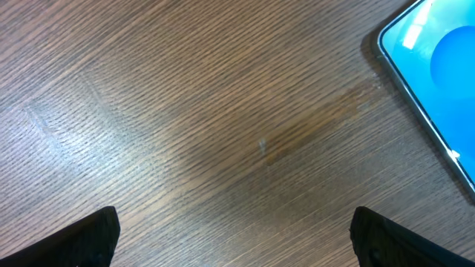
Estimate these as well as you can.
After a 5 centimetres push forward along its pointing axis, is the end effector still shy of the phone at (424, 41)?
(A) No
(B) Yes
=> B
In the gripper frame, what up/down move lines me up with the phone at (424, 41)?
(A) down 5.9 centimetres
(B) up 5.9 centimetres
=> B
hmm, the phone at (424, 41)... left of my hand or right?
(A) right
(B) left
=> A
